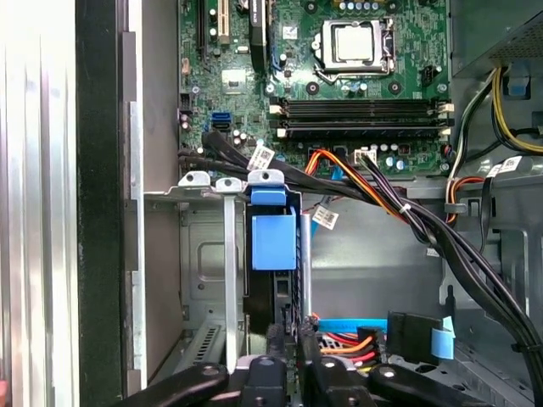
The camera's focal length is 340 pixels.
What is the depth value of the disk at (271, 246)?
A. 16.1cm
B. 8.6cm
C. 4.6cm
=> A
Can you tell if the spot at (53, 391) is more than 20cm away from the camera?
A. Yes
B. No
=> A
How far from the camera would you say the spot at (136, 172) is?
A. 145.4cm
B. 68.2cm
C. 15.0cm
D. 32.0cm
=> C
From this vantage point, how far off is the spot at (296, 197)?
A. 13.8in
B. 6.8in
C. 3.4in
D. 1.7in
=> B
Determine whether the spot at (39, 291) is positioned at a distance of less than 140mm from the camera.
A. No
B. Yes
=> A
